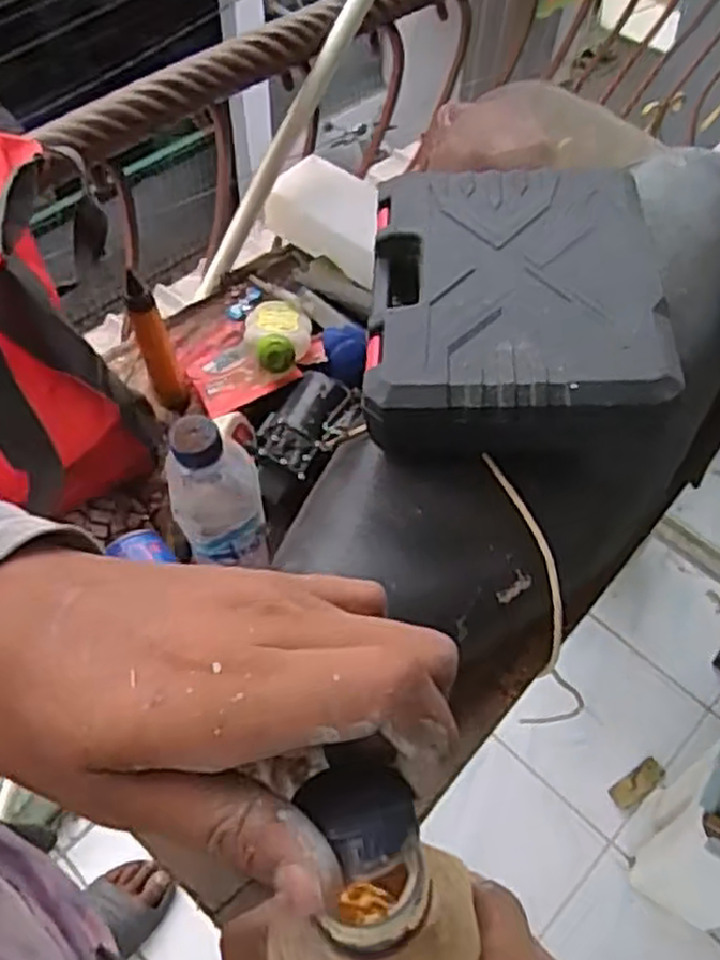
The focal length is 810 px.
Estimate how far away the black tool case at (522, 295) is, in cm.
69.9
